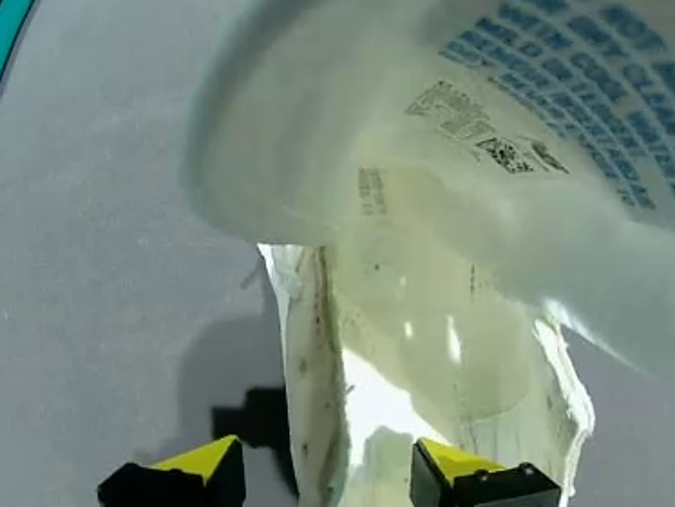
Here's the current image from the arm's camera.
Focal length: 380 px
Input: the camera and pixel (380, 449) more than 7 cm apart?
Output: yes
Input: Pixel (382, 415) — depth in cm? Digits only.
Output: 14.8
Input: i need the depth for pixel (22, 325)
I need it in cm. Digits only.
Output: 16.6
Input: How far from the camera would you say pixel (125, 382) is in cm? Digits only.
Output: 16.3
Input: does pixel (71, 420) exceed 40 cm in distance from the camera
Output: no
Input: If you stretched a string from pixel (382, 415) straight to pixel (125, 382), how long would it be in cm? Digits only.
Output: 12.7
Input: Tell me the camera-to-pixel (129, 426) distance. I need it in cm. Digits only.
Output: 15.8
